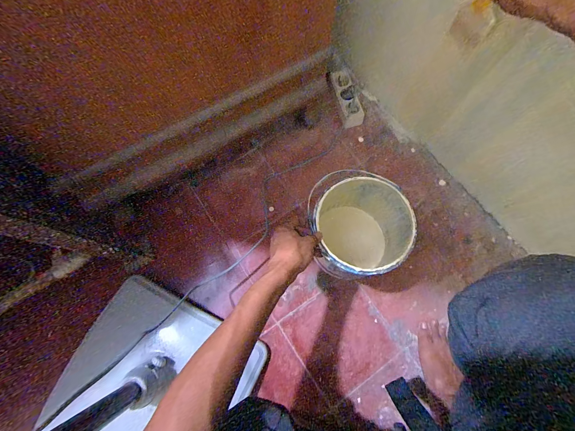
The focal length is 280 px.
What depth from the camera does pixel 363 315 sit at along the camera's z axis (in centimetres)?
60.0

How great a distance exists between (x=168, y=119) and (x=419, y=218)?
22.98 inches

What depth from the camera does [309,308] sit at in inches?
23.73

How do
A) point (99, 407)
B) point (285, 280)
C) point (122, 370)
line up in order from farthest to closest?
point (122, 370), point (99, 407), point (285, 280)

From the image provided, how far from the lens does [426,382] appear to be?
543 millimetres

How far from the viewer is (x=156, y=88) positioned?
0.509 metres

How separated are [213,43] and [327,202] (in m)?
0.412

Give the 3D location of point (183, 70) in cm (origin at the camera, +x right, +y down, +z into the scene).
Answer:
(-20.5, -28.7, 54.8)

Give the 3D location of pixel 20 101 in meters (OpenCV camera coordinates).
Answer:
(-0.286, -0.122, 0.298)

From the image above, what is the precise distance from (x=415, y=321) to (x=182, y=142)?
0.612 meters

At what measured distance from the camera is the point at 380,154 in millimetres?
703

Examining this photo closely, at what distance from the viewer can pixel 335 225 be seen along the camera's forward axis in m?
0.638

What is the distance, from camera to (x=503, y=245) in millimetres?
623

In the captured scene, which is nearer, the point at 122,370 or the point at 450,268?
the point at 122,370

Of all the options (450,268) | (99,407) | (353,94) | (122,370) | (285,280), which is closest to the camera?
(285,280)

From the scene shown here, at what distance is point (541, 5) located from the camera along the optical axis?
29.6cm

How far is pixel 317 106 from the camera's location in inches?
27.59

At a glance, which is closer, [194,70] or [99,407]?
[99,407]

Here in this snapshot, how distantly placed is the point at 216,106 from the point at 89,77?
252mm

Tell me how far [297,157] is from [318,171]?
6.4 centimetres

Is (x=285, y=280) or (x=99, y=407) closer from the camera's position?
(x=285, y=280)

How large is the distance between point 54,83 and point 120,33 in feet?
0.524

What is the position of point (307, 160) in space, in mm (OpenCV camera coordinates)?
(50, -139, 704)
